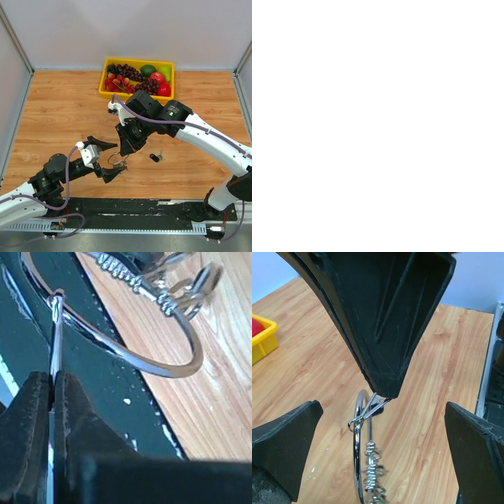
Input: Estimate the true distance between point <89, 451> and point <17, 433>. Answer in mm.
Output: 16
Input: Work out how far point <25, 458> is from the camera's viewpoint. Answer in mm.
Output: 78
Input: Estimate how far from the lens point <89, 451> is. Answer in mm.
Output: 84
